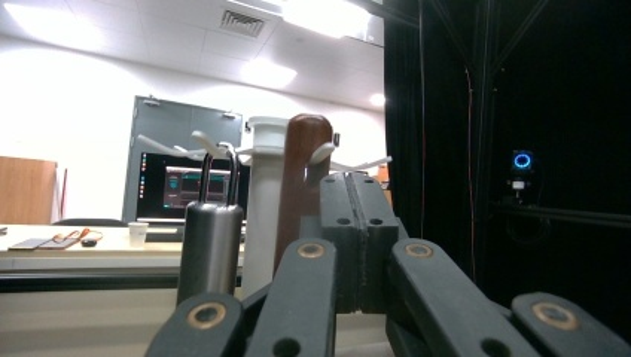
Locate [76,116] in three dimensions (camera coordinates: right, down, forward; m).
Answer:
(-2.723, -0.701, 3.650)

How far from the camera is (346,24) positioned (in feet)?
8.394

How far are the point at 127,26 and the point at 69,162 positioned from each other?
1653 millimetres

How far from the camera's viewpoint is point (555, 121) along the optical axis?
117.2cm

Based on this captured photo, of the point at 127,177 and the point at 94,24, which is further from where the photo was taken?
the point at 127,177

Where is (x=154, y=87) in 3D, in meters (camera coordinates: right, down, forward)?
(-2.030, -1.151, 4.045)

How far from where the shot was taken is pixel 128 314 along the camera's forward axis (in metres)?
1.238

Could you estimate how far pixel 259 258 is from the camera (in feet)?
0.498

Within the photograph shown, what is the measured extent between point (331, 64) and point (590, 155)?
3141 mm

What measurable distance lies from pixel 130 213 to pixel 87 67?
1772 mm

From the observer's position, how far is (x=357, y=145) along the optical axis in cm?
501.8

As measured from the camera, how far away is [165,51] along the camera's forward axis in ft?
12.326

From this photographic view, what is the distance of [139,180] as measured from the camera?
5.131 feet

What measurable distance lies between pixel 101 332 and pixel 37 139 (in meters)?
3.345

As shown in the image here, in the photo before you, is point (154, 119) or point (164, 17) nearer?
point (164, 17)

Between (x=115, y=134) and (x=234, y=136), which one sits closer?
(x=115, y=134)

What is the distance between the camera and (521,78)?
1.293m
